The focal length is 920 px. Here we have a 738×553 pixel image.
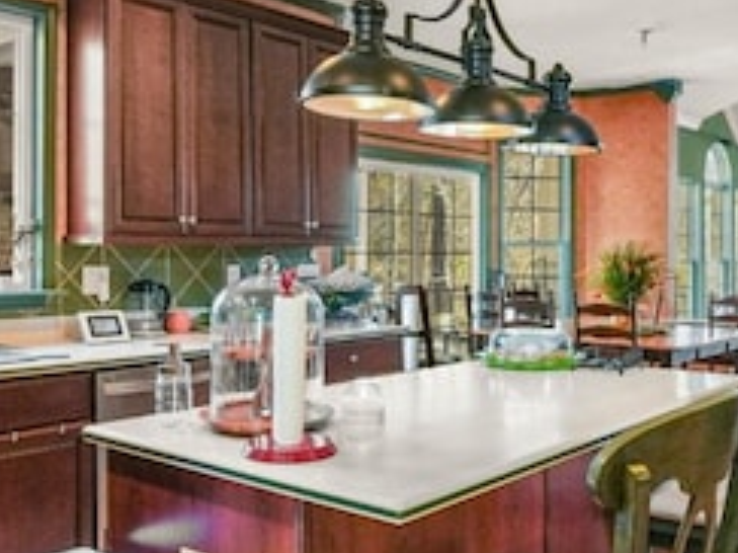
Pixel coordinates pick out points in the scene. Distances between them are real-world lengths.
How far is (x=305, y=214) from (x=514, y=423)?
2.76 metres

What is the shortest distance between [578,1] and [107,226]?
2.97m

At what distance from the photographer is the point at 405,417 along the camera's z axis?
2252 mm

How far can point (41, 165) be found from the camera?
157 inches

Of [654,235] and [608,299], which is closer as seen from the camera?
[608,299]

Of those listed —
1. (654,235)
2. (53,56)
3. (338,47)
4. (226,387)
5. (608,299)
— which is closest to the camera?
(226,387)

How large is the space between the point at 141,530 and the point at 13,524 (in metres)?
1.37

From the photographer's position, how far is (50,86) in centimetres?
403

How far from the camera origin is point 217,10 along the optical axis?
4.26 metres

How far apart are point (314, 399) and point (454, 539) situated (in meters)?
0.53

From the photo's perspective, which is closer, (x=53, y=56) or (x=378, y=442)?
(x=378, y=442)

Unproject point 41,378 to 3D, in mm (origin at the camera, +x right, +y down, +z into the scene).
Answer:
(-1126, 353, 3225)

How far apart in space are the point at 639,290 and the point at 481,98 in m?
3.74

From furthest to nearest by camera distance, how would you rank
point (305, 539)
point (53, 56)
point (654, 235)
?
point (654, 235), point (53, 56), point (305, 539)

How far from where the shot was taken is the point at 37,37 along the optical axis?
4.01m

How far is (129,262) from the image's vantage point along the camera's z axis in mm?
4270

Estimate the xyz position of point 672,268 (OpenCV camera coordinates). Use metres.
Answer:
(2.75, -0.07, 8.19)

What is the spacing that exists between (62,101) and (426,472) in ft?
9.75

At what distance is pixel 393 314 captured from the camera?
6.22 metres

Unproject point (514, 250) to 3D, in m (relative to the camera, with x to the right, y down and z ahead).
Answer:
(1.31, -0.23, 8.13)

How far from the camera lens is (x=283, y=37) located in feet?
14.9

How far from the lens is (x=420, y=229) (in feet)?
23.7

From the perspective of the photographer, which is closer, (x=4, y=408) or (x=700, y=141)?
(x=4, y=408)
